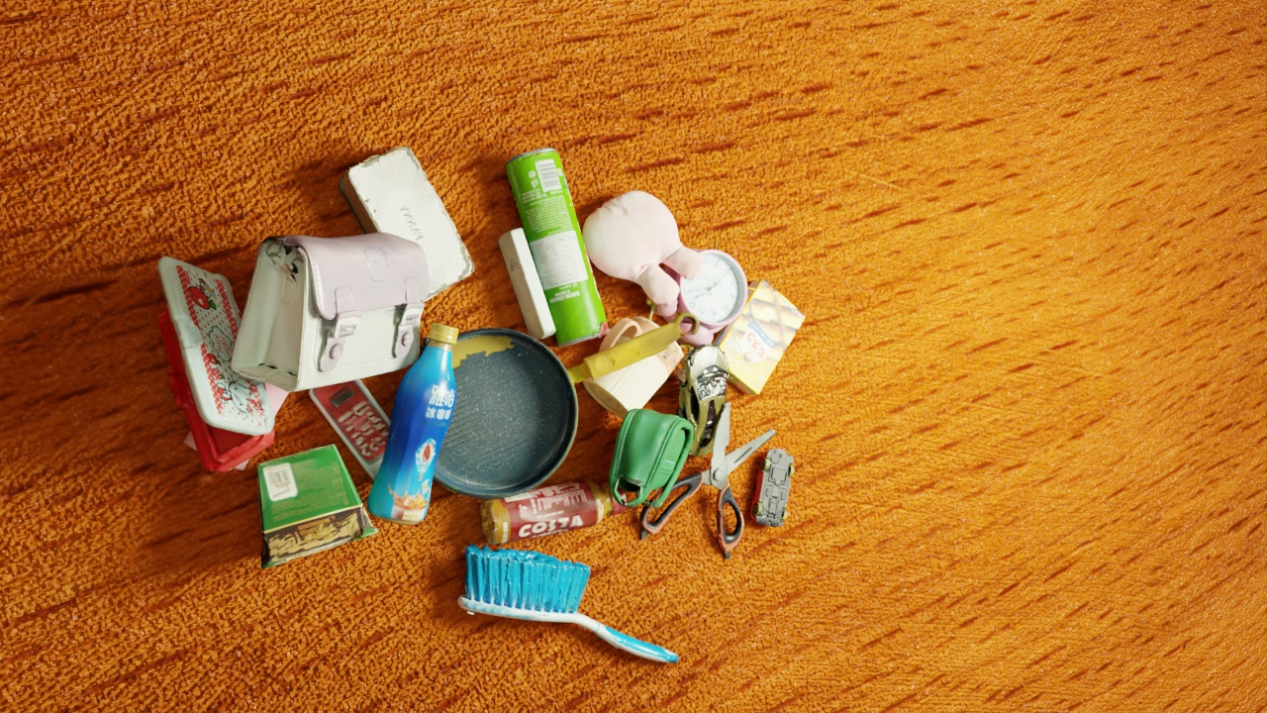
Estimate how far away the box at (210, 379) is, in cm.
88.5
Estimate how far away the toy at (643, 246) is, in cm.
115.1
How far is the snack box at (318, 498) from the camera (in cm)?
95.8
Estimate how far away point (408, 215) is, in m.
1.014
